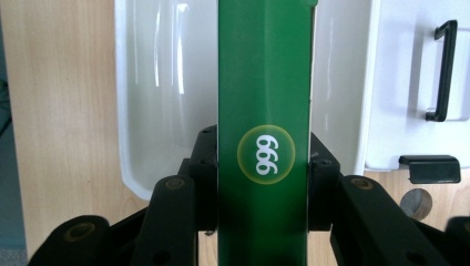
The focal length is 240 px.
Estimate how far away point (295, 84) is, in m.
0.074
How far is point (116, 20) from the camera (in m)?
0.154
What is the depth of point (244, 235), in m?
0.079
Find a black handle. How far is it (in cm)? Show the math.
Position in the image: (442, 69)
Edges: (436, 121), (447, 21)
Size in pixels = √((447 − 436)² + (121 − 21)²) = 101 px
Physical size ≈ 10.3 cm
Distance from the camera = focal length × physical size / size in pixels = 240 × 10.3 / 101 = 24.5 cm
